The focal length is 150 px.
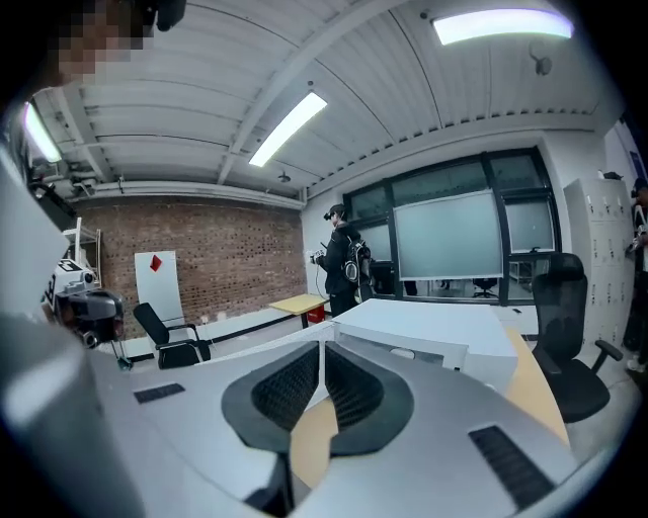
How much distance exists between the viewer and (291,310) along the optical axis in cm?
153.1

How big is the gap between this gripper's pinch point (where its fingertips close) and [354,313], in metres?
0.433

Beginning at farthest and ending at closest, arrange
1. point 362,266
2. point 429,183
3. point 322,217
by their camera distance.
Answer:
point 322,217
point 429,183
point 362,266

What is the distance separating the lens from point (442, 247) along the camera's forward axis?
1978 mm

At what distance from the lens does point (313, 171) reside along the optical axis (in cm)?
256.8

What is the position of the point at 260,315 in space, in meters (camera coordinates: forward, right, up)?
(2.775, -1.163, -0.991)

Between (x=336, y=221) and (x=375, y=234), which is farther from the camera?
(x=375, y=234)

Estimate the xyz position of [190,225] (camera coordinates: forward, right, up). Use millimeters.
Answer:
(1995, -2093, 628)

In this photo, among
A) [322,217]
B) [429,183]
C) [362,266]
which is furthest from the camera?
[322,217]

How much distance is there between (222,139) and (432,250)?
11.039ft

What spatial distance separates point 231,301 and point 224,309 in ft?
0.565

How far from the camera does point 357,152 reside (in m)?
2.090

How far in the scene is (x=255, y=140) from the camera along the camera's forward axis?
160.2cm

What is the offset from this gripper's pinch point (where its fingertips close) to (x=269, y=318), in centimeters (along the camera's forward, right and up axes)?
(280.3, -102.0, -104.0)

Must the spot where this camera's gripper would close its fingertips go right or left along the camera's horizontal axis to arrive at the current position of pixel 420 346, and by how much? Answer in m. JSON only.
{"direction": "right", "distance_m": 0.219}

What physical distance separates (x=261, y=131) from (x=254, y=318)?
9.787 feet

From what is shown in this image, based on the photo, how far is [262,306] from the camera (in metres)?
2.819

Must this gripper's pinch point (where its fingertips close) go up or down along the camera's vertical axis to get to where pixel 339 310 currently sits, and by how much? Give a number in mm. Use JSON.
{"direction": "down", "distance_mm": 410}

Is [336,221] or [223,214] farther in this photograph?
[223,214]

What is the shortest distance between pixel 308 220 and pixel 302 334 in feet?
10.796

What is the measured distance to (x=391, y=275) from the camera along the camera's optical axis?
2563 mm

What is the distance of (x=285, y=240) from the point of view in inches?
128.33

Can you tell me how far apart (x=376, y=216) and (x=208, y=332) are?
3.544m

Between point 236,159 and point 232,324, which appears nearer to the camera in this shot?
point 236,159

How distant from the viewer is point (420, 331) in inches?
12.30

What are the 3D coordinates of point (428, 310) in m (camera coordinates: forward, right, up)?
(0.426, 0.349, -0.150)

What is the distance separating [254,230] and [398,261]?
8.831 ft
